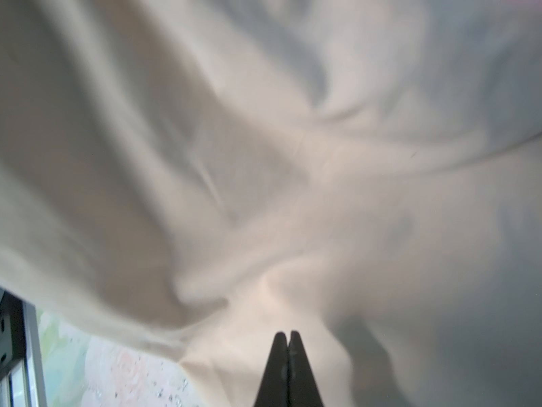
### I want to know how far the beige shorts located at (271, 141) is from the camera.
12.0 centimeters.

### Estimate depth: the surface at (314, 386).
6.5 centimeters.

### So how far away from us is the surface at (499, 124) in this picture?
10.0 centimeters.

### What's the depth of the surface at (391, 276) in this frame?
11.3 centimeters.

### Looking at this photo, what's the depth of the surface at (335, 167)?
11.9 centimeters.

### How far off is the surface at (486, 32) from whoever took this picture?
10.1 centimeters.

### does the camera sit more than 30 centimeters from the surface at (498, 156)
No.

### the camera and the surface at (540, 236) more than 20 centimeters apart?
No.

